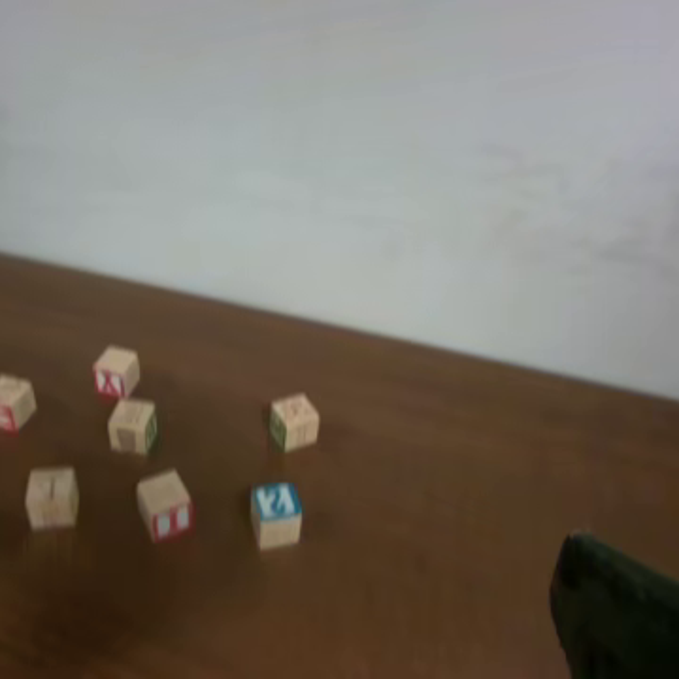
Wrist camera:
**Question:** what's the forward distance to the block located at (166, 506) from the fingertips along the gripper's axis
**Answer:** 26.6 cm

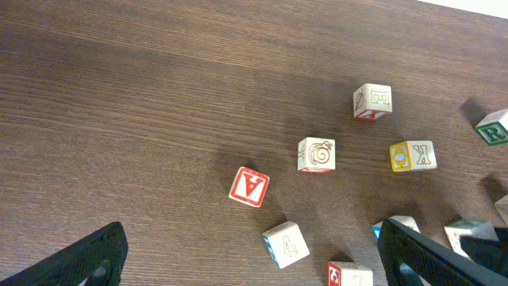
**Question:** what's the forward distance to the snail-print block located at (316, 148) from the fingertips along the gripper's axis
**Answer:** 16.0 cm

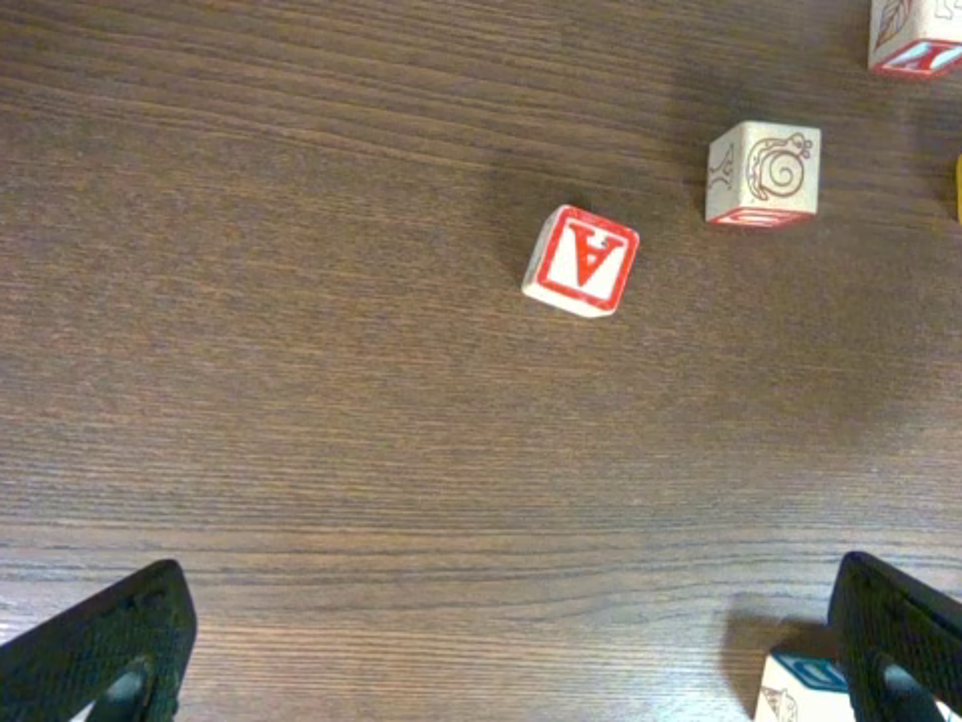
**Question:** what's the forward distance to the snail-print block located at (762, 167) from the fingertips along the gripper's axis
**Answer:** 16.8 cm

